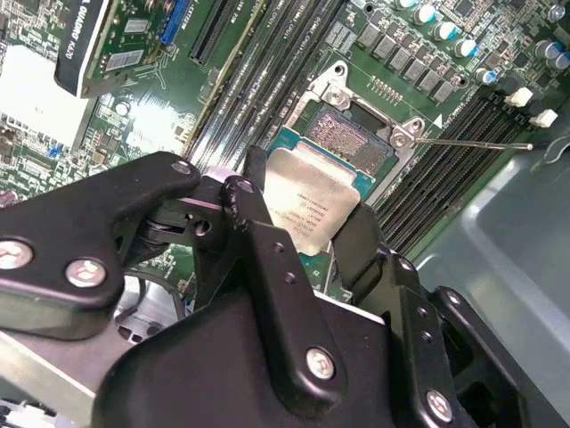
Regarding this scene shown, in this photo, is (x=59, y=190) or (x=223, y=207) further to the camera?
(x=223, y=207)

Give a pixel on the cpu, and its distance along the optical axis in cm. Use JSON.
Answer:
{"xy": [310, 193], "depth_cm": 14.5}

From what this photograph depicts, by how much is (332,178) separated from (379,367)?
8.2 cm

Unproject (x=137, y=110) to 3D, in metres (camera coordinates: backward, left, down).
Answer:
(-0.205, 0.086, -0.060)

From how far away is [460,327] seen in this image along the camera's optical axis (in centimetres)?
10.2

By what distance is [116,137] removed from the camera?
21.3 centimetres

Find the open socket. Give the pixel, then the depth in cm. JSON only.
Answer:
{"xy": [351, 134], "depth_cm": 20.8}

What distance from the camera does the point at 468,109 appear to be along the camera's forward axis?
0.20 m

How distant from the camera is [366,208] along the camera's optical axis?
14.7 cm

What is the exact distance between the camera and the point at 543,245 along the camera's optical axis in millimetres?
176

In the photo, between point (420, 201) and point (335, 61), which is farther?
point (420, 201)

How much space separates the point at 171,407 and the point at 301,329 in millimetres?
26

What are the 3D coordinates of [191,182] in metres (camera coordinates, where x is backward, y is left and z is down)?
(-0.101, 0.027, -0.009)

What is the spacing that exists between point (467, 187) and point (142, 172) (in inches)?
7.89

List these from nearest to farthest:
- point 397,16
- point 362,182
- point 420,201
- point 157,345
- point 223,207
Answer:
point 157,345, point 223,207, point 362,182, point 397,16, point 420,201

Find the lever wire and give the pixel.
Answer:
[473,143]

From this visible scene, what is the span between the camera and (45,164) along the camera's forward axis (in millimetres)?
221

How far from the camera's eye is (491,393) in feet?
0.29

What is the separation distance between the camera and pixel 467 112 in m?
0.20

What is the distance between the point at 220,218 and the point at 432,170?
162mm
